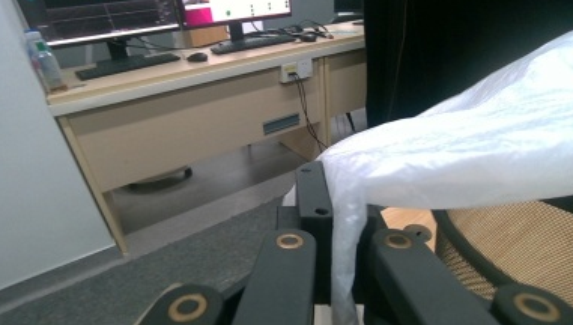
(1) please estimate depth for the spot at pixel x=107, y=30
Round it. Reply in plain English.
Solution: Its depth is about 1.5 meters.
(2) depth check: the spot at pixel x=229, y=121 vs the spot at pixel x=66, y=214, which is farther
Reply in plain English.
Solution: The more distant is the spot at pixel x=229, y=121.
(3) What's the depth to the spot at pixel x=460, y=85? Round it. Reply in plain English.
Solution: Around 1.4 meters.
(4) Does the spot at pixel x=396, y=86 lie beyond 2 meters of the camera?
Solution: no
